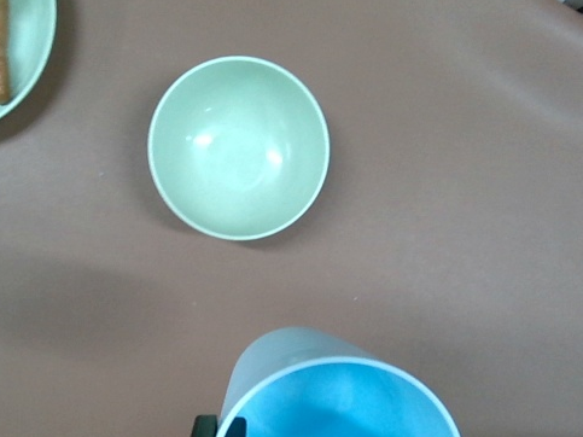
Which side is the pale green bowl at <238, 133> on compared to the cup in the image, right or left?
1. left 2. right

1. left

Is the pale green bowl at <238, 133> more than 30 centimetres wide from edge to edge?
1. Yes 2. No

2. No

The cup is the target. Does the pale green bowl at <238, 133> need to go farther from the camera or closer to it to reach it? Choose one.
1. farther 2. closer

2. closer

